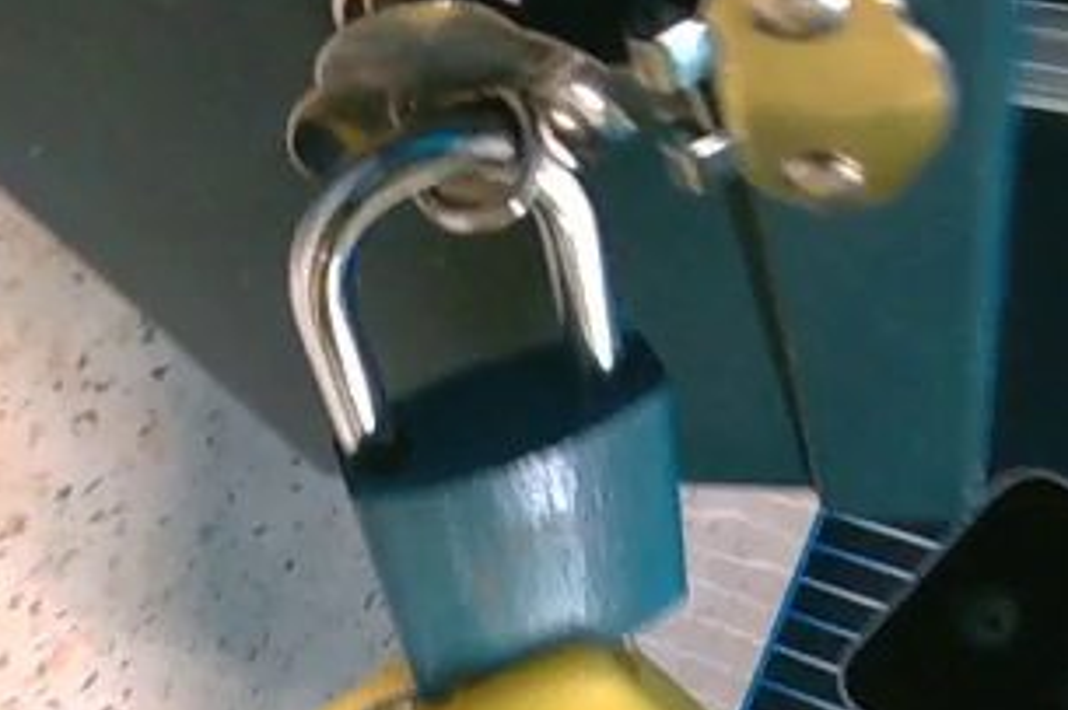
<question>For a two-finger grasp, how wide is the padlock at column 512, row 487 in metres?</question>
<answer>Roughly 0.023 metres.</answer>
